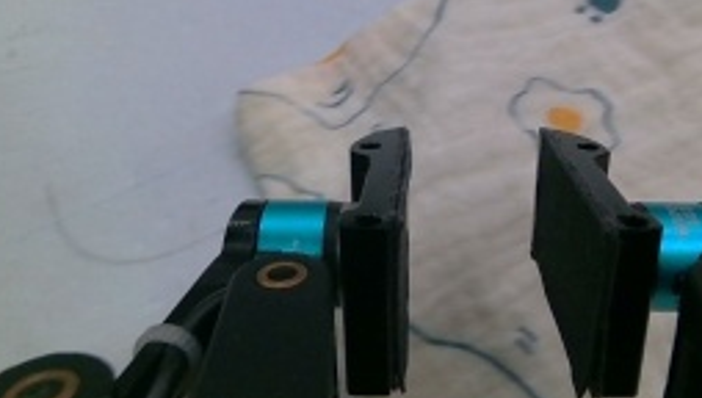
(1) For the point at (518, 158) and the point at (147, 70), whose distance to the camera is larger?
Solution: point at (147, 70)
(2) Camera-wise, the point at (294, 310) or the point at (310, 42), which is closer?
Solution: point at (294, 310)
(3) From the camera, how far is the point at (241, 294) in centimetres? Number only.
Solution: 6.9
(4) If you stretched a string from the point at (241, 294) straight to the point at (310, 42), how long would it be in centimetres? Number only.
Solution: 12.7
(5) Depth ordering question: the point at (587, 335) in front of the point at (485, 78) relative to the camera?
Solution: Yes.
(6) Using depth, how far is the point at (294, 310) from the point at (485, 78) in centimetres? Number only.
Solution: 11.8
